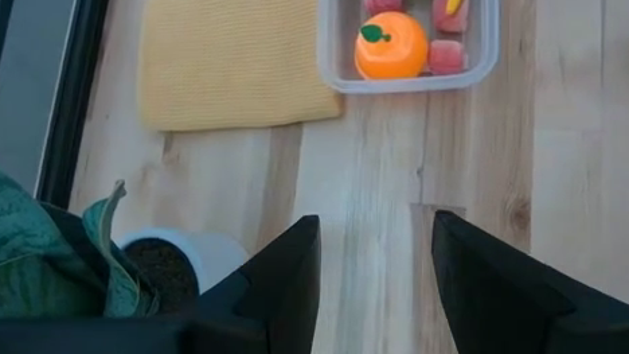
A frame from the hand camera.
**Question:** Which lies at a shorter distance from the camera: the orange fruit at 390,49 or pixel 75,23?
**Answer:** orange fruit at 390,49

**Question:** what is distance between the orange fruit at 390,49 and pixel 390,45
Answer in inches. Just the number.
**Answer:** 0.1

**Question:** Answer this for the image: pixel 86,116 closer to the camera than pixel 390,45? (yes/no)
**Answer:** No.

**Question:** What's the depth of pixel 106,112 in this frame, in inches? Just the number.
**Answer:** 16.6

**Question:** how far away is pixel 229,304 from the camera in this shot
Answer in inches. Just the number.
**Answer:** 2.5

